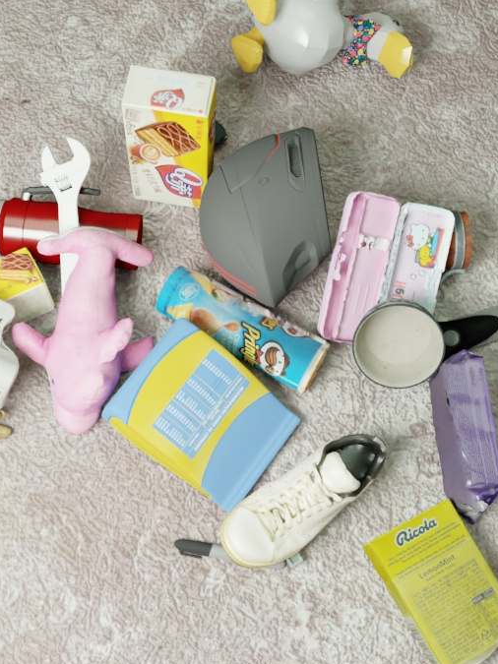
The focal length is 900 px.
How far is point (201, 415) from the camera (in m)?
1.085
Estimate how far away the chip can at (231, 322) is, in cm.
119.0
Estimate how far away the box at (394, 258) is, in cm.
119.8
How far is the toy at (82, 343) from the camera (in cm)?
113.0
